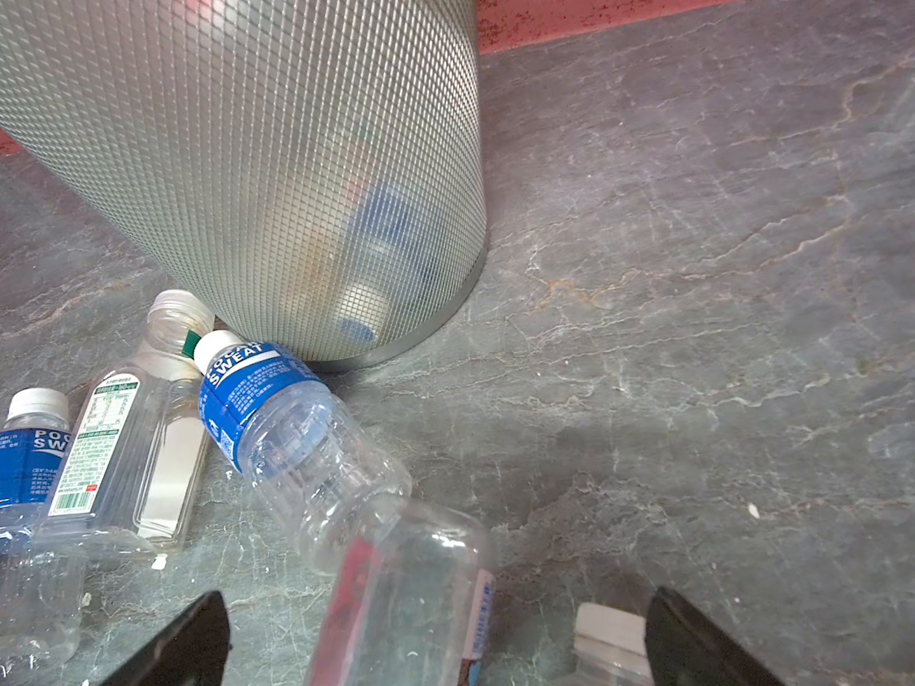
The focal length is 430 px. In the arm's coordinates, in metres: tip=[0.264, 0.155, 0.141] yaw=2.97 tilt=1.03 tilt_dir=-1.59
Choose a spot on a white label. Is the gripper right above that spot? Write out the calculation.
White label: at (110, 403)
Going straight down, the gripper lands at: (482, 629)
Gap right in the picture ≈ -0.205 m
Gap up in the picture ≈ 0.110 m
Picture right, in the arm's axes = (cos(yaw), sin(yaw)) = (cos(2.97), sin(2.97)) = (-0.985, 0.171)
Picture up, in the arm's axes = (-sin(yaw), cos(yaw)) = (-0.171, -0.985)
Move = gap right * picture right + gap up * picture up = -0.205 * (-0.985, 0.171) + 0.110 * (-0.171, -0.985) = (0.183, -0.143) m
Goal = tip + move = (0.264, 0.155) + (0.183, -0.143) = (0.447, 0.012) m
Length of the move = sqrt(0.183^2 + (-0.143)^2) = 0.232 m
Lined up (within 0.02 m)? 0.232 >= 0.02, so no
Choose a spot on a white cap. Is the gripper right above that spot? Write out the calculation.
White cap: at (33, 401)
Going straight down, the gripper lands at: (482, 629)
Gap right in the picture ≈ -0.289 m
Gap up in the picture ≈ 0.129 m
Picture right, in the arm's axes = (cos(yaw), sin(yaw)) = (cos(2.97), sin(2.97)) = (-0.985, 0.171)
Picture up, in the arm's axes = (-sin(yaw), cos(yaw)) = (-0.171, -0.985)
Move = gap right * picture right + gap up * picture up = -0.289 * (-0.985, 0.171) + 0.129 * (-0.171, -0.985) = (0.263, -0.176) m
Goal = tip + move = (0.264, 0.155) + (0.263, -0.176) = (0.527, -0.021) m
Length of the move = sqrt(0.263^2 + (-0.176)^2) = 0.316 m
Lined up (within 0.02 m)? 0.316 >= 0.02, so no
